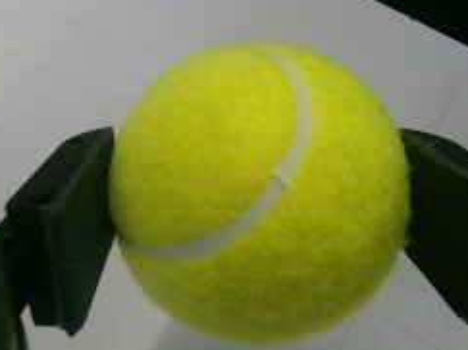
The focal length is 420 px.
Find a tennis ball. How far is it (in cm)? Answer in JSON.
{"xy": [259, 189], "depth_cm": 7.8}
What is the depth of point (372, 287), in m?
0.09
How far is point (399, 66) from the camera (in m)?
0.30
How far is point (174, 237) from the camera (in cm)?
8.5
